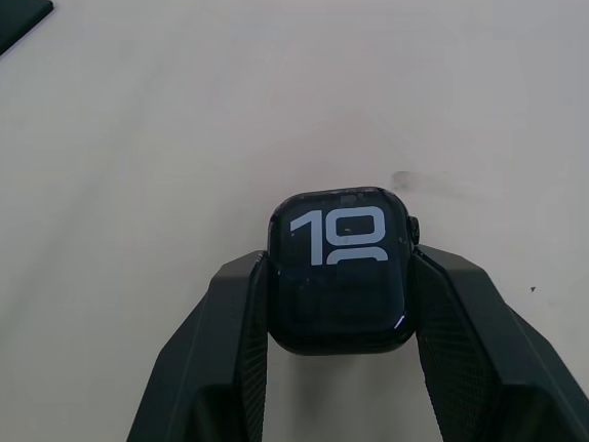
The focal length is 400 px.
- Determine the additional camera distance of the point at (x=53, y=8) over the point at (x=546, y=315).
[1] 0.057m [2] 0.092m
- 2
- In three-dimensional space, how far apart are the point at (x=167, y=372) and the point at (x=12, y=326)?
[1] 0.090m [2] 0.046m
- 1
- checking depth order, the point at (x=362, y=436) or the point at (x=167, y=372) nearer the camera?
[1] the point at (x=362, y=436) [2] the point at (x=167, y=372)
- 2
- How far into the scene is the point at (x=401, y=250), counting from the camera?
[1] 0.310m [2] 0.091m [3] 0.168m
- 2
